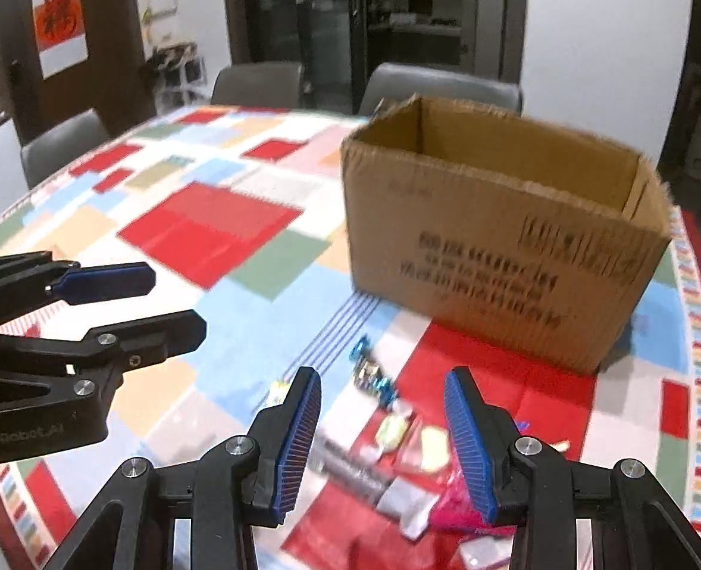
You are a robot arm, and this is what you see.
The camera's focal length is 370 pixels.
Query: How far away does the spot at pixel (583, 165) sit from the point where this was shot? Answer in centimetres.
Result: 27.4 cm
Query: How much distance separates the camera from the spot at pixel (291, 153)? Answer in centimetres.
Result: 61.3 cm
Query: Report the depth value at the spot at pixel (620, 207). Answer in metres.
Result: 0.273 m
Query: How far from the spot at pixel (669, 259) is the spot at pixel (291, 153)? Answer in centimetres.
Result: 61.9 cm
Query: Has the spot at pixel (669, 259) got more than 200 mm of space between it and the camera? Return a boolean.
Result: True
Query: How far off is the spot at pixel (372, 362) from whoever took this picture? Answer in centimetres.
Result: 27.3 cm
